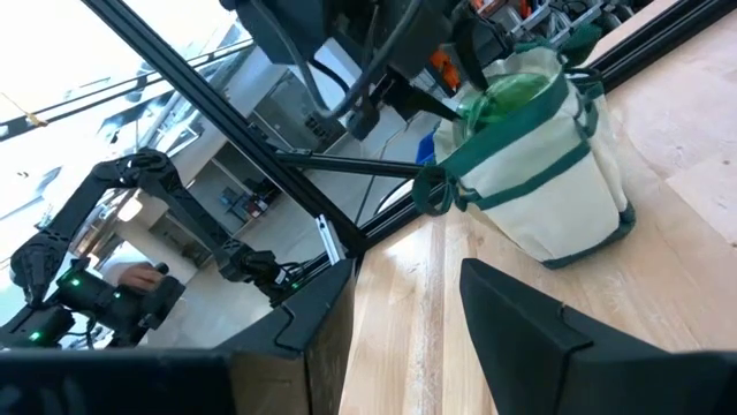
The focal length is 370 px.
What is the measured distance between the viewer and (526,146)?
0.245m

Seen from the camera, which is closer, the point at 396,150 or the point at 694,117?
the point at 694,117

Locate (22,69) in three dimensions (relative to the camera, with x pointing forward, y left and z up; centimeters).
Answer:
(275.3, 259.9, 104.7)

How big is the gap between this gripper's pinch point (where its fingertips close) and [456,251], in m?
0.378

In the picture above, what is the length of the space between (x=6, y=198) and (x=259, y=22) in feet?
16.171

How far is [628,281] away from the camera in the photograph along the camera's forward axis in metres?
0.275

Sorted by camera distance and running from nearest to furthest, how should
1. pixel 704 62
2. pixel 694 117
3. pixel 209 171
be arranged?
pixel 694 117
pixel 704 62
pixel 209 171

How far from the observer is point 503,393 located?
80 millimetres

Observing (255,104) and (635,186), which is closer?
(635,186)

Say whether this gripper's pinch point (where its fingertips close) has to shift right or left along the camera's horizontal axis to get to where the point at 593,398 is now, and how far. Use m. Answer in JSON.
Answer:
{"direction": "right", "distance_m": 0.021}

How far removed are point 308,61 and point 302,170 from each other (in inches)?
14.79

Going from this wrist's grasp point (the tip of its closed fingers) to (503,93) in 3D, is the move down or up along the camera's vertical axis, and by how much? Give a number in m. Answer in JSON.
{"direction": "up", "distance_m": 0.101}

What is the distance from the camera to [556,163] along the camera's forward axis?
0.250 meters

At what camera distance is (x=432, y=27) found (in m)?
0.259

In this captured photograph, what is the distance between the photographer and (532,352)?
0.067 m

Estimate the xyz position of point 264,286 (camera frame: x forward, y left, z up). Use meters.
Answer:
(0.796, 0.227, -0.164)

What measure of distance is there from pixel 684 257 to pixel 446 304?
21.8 centimetres

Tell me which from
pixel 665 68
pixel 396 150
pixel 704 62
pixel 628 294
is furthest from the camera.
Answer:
pixel 396 150

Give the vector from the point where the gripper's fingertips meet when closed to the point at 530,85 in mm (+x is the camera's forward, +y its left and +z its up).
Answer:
(144, -99, 103)

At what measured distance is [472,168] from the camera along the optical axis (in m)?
0.259

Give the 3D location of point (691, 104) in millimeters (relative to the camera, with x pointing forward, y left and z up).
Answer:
(358, -313, 103)

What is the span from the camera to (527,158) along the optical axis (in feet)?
0.819

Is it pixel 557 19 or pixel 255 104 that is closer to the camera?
pixel 557 19

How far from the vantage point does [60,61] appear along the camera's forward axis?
2989mm

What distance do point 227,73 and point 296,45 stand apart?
5014 millimetres

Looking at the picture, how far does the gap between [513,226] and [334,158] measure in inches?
14.47

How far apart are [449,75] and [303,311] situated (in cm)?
258.1
